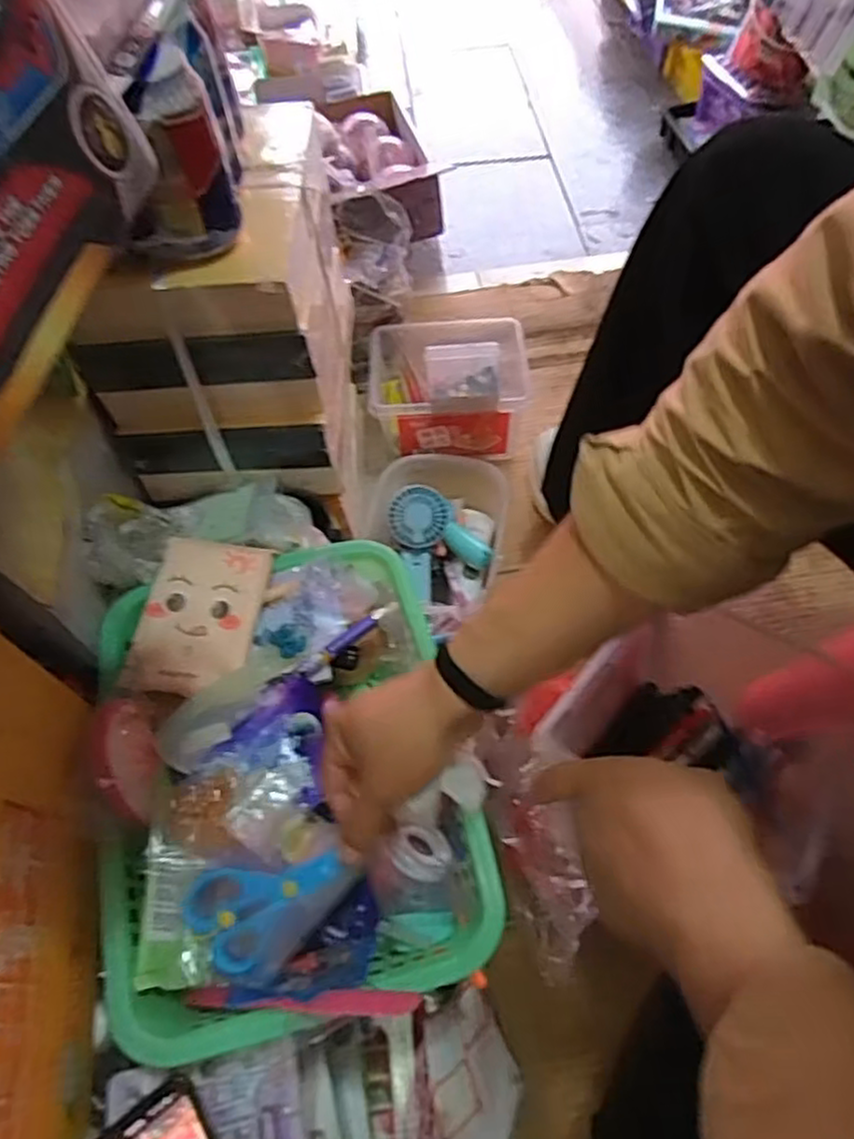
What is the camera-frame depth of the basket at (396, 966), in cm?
48.8
